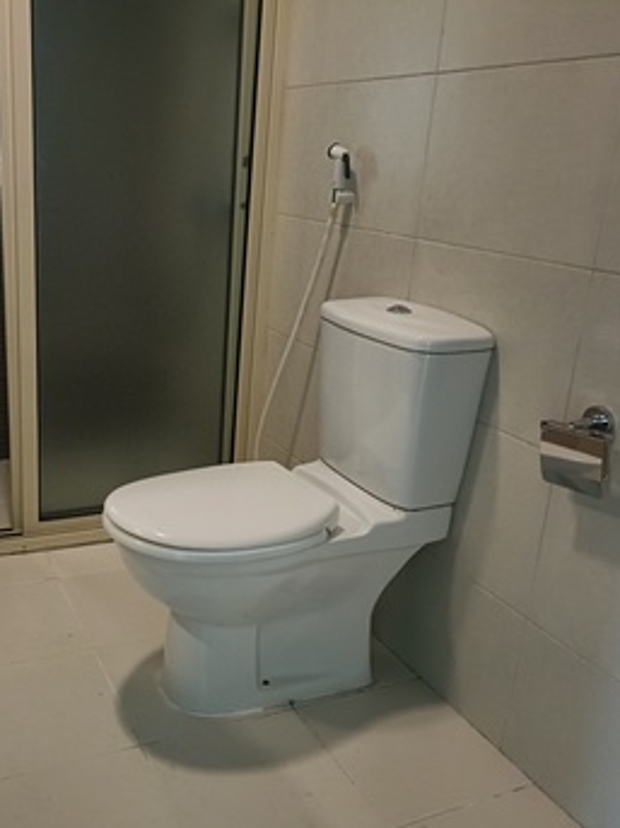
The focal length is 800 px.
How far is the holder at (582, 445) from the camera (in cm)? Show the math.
Opposite edges: (593, 405), (593, 496)
Real size ≈ 14.0 cm
Size in pixels = 496 - 405 = 91 px
Distance = focal length · real size / size in pixels = 800 · 14.0 / 91 = 123.1 cm
